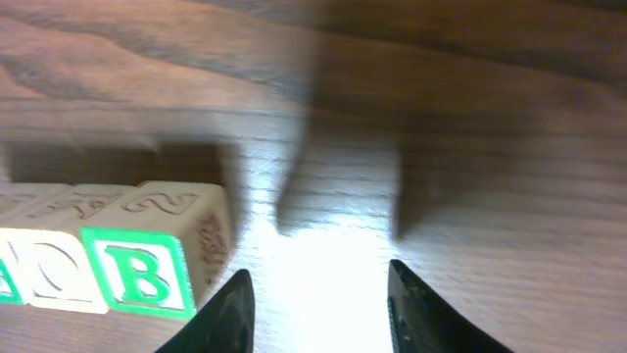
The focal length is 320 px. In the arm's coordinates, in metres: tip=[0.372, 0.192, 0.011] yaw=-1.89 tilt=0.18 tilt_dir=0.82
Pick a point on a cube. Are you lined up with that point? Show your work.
Cube: at (158, 236)
Where the gripper would land: (318, 256)
Gap right in the image ≈ -0.038 m
Gap up in the image ≈ 0.022 m
Image right, in the arm's axes = (cos(yaw), sin(yaw)) = (cos(-1.89), sin(-1.89)) = (-0.314, -0.949)
Image up, in the arm's axes = (-sin(yaw), cos(yaw)) = (0.949, -0.314)
Move = gap right × image right + gap up × image up = -0.038 × (-0.314, -0.949) + 0.022 × (0.949, -0.314) = (0.033, 0.029) m
Goal = tip + move = (0.372, 0.192) + (0.033, 0.029) = (0.405, 0.221) m
Length of the move = √(0.033² + 0.029²) = 0.044 m
Lined up (within 0.02 m)? 0.044 ≥ 0.02, so no
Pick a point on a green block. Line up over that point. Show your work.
Green block: at (135, 256)
Where the gripper would land: (318, 256)
Gap right in the image ≈ -0.045 m
Gap up in the image ≈ 0.016 m
Image right, in the arm's axes = (cos(yaw), sin(yaw)) = (cos(-1.89), sin(-1.89)) = (-0.314, -0.949)
Image up, in the arm's axes = (-sin(yaw), cos(yaw)) = (0.949, -0.314)
Move = gap right × image right + gap up × image up = -0.045 × (-0.314, -0.949) + 0.016 × (0.949, -0.314) = (0.029, 0.038) m
Goal = tip + move = (0.372, 0.192) + (0.029, 0.038) = (0.401, 0.230) m
Length of the move = √(0.029² + 0.038²) = 0.048 m
Already lined up (within 0.02 m)? 0.048 ≥ 0.02, so no
